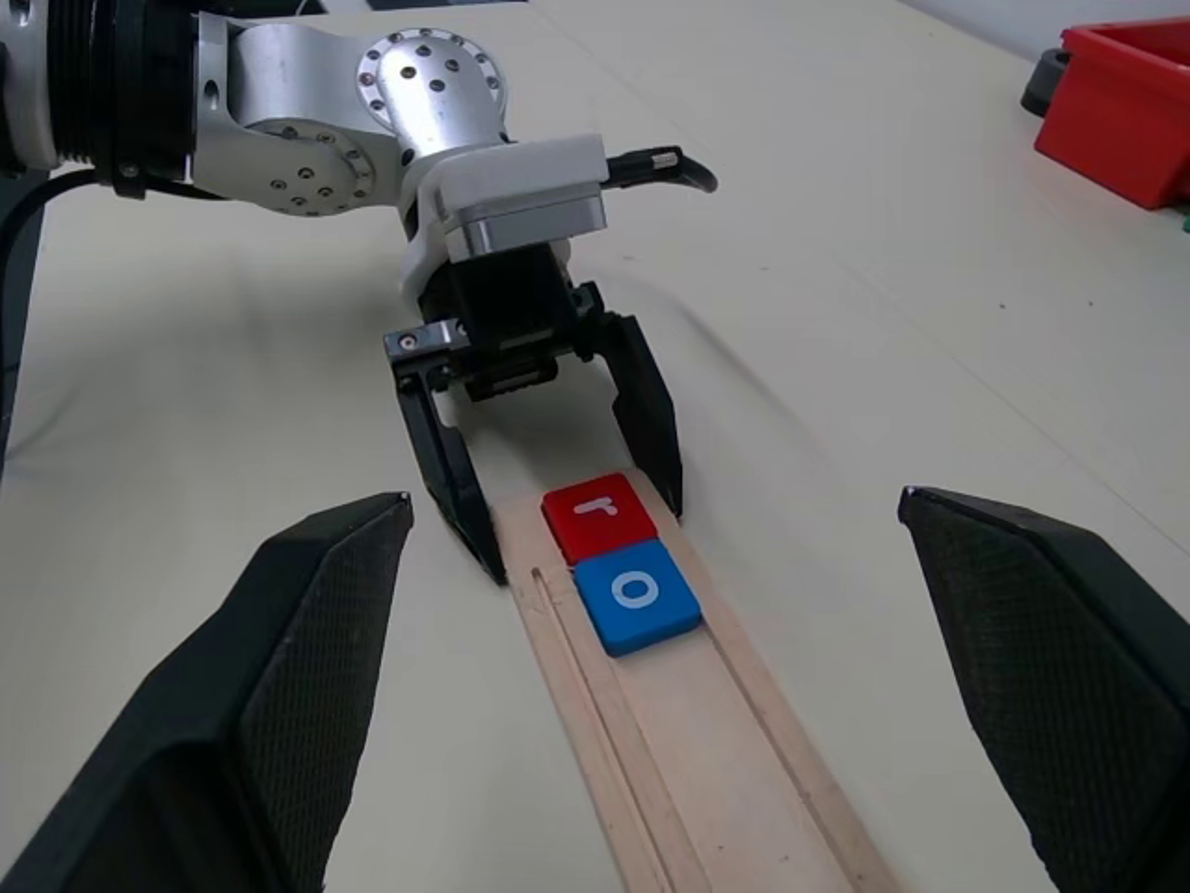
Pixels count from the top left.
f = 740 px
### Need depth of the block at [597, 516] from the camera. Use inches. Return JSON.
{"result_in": 10}

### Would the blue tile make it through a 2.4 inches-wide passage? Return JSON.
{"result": true}

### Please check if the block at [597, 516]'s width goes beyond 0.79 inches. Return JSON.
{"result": true}

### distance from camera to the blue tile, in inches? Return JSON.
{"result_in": 9}

